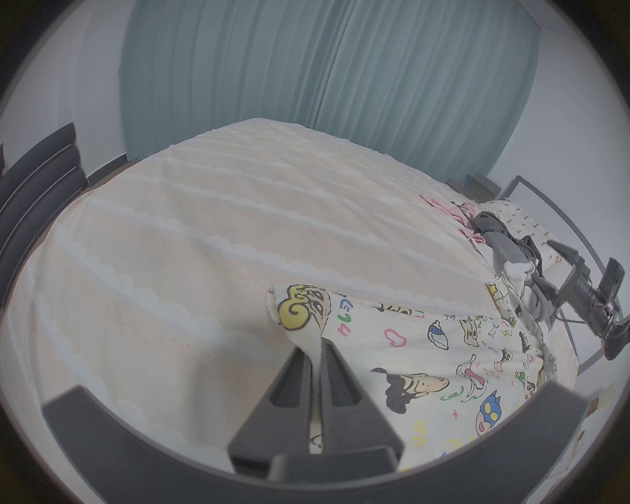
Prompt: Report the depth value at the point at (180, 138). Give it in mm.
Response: 953 millimeters.

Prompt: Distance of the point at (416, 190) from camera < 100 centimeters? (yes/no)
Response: Yes.

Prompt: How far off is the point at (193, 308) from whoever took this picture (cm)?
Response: 10 centimeters.

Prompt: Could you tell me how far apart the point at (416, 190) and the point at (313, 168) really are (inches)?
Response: 15 inches.

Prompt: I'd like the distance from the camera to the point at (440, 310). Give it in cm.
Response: 16 centimeters.

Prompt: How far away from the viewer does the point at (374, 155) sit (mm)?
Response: 728 millimeters.

